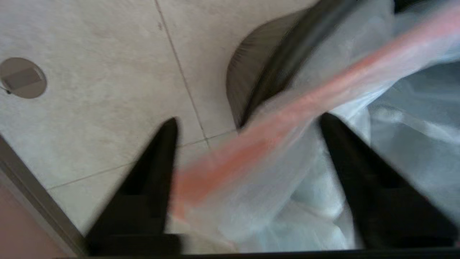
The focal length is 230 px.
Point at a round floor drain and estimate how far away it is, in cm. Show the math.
Location: (22, 77)
Endpoints: (23, 58), (23, 98)
Apparent size = 98 - 58 = 40 px
Physical size ~ 6.0 cm
Distance from the camera = focal length * physical size / apparent size = 230 * 6.0 / 40 = 34.5 cm
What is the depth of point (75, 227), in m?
0.466
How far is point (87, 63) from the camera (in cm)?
35.1
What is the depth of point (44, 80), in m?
0.353
